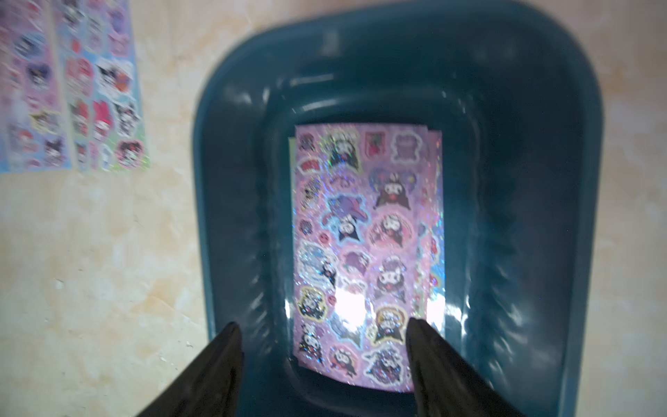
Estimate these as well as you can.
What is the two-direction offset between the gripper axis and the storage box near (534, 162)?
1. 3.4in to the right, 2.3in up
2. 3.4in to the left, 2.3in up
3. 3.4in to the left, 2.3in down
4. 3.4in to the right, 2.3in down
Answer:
1
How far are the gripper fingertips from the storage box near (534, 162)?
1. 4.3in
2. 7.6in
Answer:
1
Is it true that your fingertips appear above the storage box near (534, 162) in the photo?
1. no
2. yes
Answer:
1
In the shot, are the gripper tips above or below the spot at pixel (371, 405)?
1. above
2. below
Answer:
1
